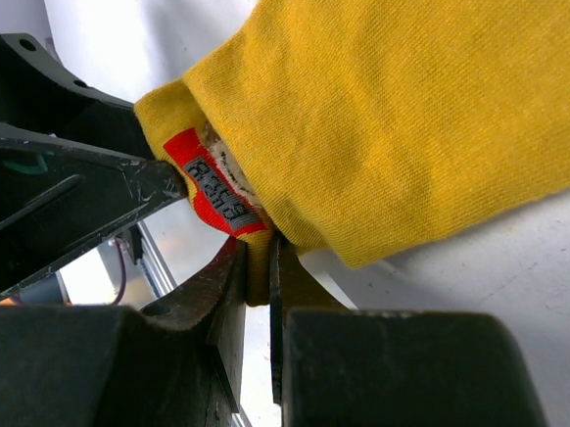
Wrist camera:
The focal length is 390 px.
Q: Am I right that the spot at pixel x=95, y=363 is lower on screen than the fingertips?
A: Yes.
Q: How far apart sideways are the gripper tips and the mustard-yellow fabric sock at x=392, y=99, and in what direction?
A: 3.2 cm to the right.
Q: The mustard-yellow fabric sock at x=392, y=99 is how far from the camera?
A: 8.9 cm.
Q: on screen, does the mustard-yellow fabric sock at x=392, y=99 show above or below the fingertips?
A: Above.
